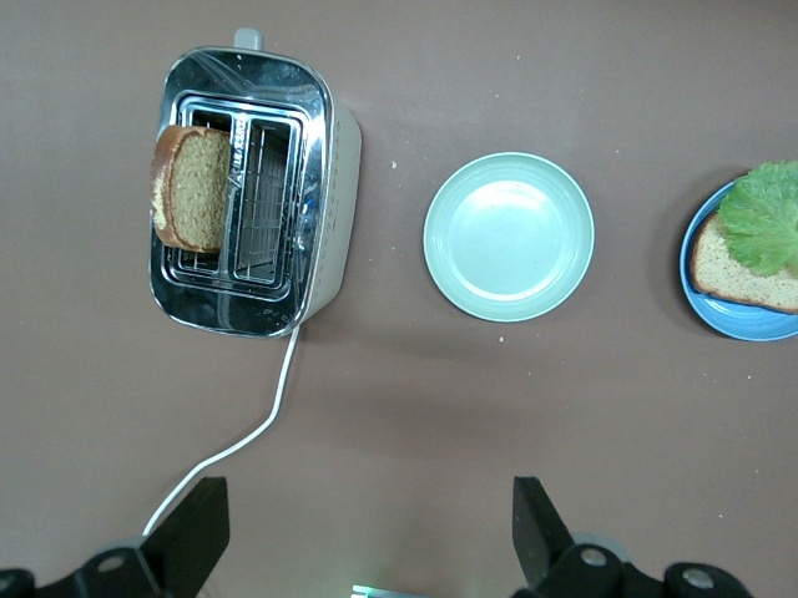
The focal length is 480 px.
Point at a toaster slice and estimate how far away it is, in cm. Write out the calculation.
Location: (191, 188)
Endpoints: (183, 250), (193, 125)
Apparent size = √((193 - 183)² + (250 - 125)²) = 125 px
Real size ≈ 10.2 cm
Depth = focal length · real size / apparent size = 480 · 10.2 / 125 = 39.2 cm
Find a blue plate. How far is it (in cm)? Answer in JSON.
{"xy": [748, 325], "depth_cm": 57.3}
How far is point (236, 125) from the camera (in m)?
0.409
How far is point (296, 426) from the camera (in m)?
0.649
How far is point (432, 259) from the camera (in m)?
0.579
